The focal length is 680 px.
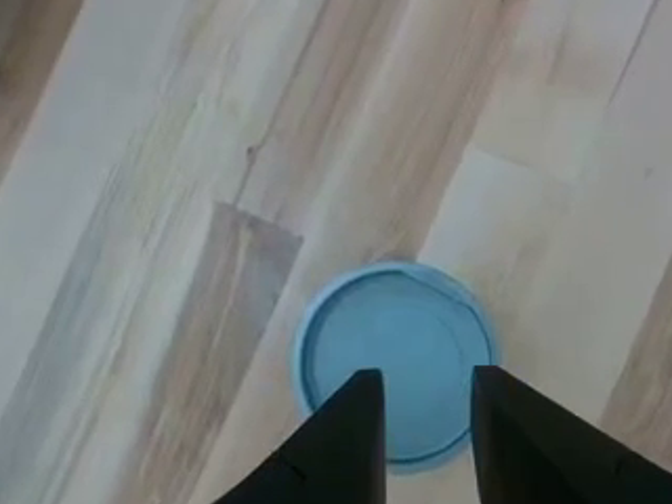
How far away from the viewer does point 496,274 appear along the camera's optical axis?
10.30 inches

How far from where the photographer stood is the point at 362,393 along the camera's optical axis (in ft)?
0.307

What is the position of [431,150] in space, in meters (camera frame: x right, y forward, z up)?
(0.038, 0.271, 0.040)

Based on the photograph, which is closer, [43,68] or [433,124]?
[433,124]

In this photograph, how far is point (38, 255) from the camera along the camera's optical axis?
0.293 metres

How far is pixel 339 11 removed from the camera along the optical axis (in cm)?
28.4

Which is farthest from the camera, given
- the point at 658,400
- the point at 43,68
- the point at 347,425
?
the point at 43,68

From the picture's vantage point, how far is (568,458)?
2.80 inches

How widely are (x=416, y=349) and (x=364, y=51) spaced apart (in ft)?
0.434

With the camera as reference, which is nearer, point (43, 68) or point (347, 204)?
point (347, 204)

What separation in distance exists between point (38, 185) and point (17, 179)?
1.0 centimetres

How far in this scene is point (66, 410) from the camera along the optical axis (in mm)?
283

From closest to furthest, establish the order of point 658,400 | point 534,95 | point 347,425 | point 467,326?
point 347,425 < point 467,326 < point 658,400 < point 534,95

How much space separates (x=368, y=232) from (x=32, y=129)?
0.153m

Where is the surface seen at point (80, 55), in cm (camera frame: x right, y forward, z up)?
(-10.9, 30.0, 8.4)

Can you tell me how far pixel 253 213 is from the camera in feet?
0.919

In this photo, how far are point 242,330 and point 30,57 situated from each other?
6.02 inches

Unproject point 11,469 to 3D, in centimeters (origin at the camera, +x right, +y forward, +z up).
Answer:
(-13.5, 28.5, -9.1)

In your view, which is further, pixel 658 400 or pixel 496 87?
pixel 496 87

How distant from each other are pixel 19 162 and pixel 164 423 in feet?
0.422

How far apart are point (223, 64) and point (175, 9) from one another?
0.109 ft

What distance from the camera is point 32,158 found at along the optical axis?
29.8 centimetres

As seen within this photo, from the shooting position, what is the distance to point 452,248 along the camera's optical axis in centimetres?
26.5
